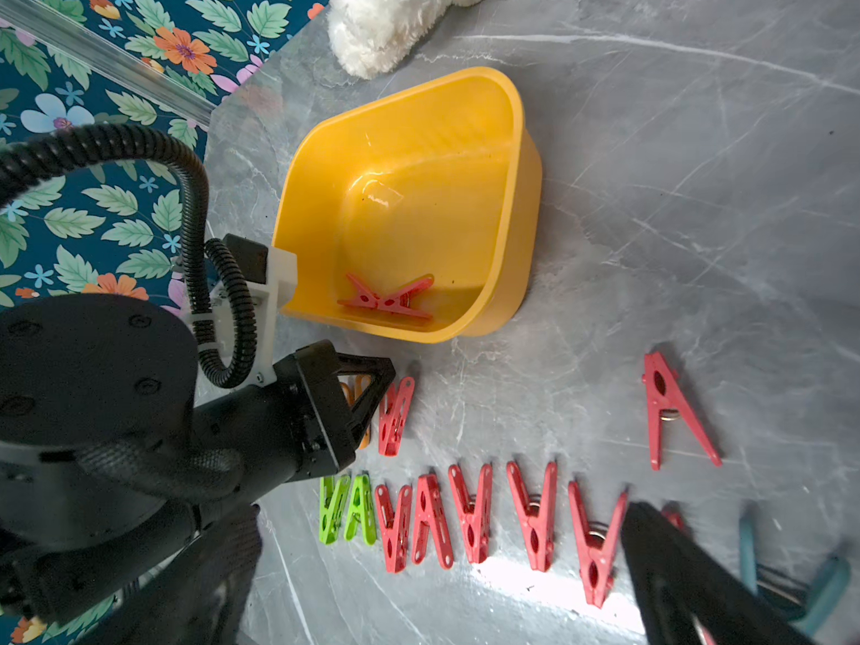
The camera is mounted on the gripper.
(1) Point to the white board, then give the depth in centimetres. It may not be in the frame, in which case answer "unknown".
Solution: unknown
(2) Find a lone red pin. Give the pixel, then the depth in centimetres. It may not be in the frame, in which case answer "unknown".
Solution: 669,406, 18.8 cm
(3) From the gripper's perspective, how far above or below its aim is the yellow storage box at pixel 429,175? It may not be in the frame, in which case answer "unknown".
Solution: Up: 4.3 cm
